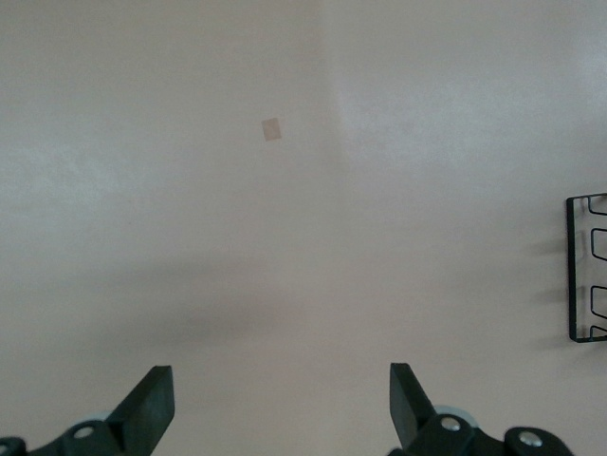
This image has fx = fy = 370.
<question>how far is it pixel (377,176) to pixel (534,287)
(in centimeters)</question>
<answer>30.2</answer>
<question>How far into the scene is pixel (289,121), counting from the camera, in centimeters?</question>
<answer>53.4</answer>
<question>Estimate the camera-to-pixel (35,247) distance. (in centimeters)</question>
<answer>55.1</answer>
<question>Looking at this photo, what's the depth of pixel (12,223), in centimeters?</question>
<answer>54.6</answer>
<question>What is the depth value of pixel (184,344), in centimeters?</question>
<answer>57.1</answer>
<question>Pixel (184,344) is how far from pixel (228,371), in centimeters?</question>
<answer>8.1</answer>
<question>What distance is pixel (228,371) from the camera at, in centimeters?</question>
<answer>57.7</answer>
